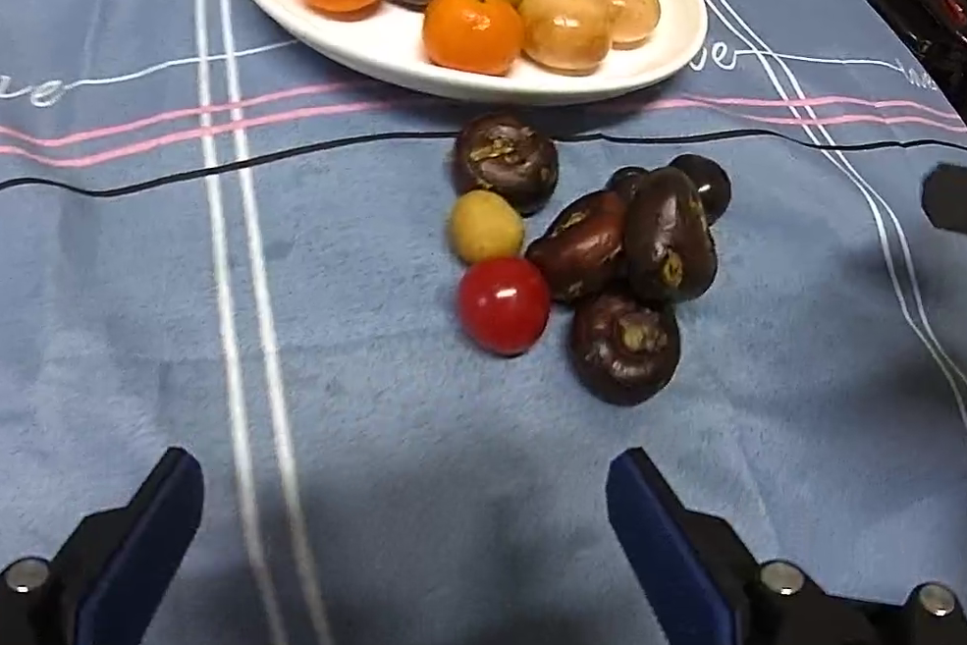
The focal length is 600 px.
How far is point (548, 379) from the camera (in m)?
0.200
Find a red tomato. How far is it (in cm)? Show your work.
Location: (503, 295)
Edges: (504, 258), (504, 354)
Apparent span = 354 − 258 = 96 px
Real span ≈ 3.1 cm
Distance from the camera = focal length × real span ÷ apparent span = 600 × 3.1 ÷ 96 = 19.4 cm
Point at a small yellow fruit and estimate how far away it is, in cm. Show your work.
Location: (481, 229)
Edges: (448, 232), (520, 218)
Apparent span = √((520 − 448)² + (232 − 218)²) = 73 px
Real span ≈ 2.6 cm
Distance from the camera = focal length × real span ÷ apparent span = 600 × 2.6 ÷ 73 = 21.4 cm
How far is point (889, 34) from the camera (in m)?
0.351
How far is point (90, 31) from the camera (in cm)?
26.8
